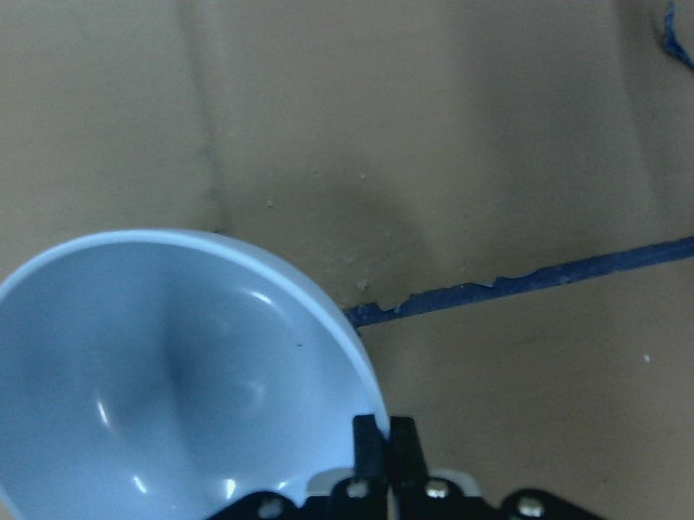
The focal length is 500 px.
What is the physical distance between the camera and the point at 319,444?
7.93 inches

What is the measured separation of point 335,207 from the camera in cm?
23.7

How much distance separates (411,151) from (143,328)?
0.141 m

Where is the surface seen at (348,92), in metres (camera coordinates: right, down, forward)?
(-0.001, -0.078, 0.234)

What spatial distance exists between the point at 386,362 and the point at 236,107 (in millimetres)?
139

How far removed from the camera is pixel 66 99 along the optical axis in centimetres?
22.6

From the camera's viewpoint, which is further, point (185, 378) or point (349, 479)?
point (185, 378)

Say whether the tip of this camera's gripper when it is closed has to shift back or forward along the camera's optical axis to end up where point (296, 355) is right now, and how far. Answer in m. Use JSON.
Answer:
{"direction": "forward", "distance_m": 0.044}

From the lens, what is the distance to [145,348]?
197 mm

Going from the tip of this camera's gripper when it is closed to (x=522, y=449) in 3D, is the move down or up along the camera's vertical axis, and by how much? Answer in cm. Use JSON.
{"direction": "down", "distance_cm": 3.6}

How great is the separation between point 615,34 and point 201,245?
220 millimetres

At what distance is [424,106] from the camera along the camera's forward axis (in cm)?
23.7

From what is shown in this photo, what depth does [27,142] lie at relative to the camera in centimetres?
22.6

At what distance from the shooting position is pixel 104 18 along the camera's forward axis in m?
0.225

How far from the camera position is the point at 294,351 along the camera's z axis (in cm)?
20.5

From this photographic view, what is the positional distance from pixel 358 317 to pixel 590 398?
0.124 metres

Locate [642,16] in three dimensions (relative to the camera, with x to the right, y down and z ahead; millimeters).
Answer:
(141, -118, 242)

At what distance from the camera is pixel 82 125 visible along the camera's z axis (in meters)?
0.227

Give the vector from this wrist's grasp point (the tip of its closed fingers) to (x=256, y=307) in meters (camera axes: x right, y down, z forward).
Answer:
(-0.050, -0.039, 0.041)

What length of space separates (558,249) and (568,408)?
0.080 m

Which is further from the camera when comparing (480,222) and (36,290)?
(480,222)

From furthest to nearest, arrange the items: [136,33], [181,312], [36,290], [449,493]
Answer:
[136,33]
[181,312]
[36,290]
[449,493]

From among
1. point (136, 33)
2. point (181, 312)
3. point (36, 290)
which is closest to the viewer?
point (36, 290)

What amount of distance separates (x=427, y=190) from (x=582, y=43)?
103 millimetres

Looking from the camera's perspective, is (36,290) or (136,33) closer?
(36,290)

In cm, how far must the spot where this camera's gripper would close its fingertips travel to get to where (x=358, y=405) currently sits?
3.0

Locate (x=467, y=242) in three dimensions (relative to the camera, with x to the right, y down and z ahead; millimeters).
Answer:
(56, -8, 242)
